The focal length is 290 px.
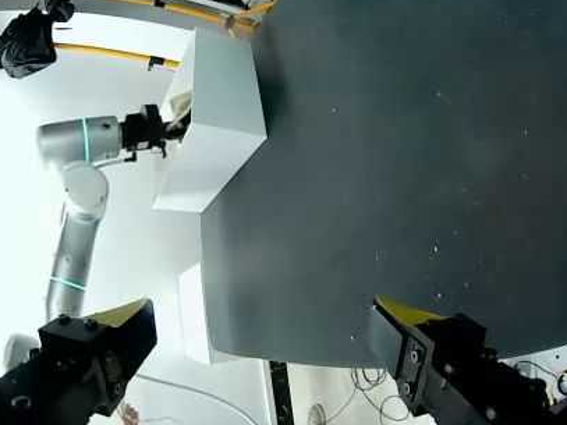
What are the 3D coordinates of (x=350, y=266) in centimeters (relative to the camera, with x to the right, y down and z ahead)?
(7.7, 6.3, 32.9)

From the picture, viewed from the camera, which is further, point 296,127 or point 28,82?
point 28,82

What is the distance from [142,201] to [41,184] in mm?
613

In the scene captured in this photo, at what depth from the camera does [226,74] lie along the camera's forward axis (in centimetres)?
52.1

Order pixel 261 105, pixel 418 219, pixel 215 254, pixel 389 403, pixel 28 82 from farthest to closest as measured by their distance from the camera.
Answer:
1. pixel 28 82
2. pixel 389 403
3. pixel 215 254
4. pixel 261 105
5. pixel 418 219

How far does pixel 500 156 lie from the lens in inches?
7.40

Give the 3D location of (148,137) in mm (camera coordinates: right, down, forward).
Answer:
(-295, -164, 581)

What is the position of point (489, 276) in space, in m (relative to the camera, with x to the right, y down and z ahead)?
(0.168, 0.053, 0.192)

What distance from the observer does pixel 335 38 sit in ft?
1.201

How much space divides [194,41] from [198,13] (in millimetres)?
1616

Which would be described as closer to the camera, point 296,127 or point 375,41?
point 375,41

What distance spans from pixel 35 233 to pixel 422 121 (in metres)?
1.646

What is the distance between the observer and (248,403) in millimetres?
1455

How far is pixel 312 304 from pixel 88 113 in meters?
1.736

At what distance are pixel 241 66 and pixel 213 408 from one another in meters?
1.639

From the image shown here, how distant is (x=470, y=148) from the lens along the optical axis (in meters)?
0.213

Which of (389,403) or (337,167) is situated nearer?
(337,167)

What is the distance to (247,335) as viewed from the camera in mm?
533

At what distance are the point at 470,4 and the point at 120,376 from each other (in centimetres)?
37.0

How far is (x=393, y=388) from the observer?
99.9 cm

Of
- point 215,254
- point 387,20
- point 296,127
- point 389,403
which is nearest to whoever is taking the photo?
point 387,20

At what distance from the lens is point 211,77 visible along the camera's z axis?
494mm

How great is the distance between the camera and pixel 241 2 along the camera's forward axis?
2080mm
